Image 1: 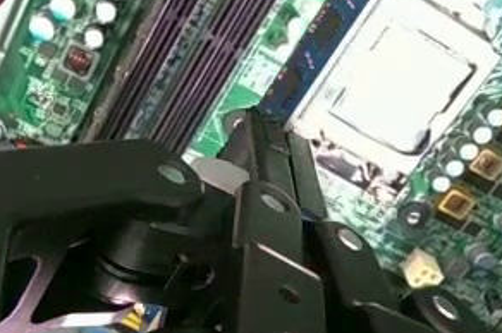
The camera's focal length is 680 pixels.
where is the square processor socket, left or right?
right
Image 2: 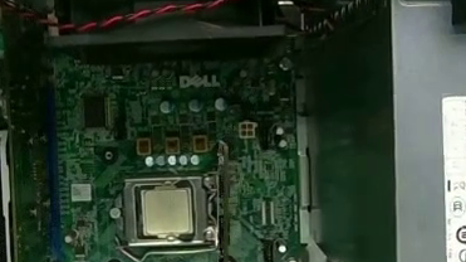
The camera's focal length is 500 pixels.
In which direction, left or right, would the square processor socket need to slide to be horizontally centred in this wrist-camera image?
right
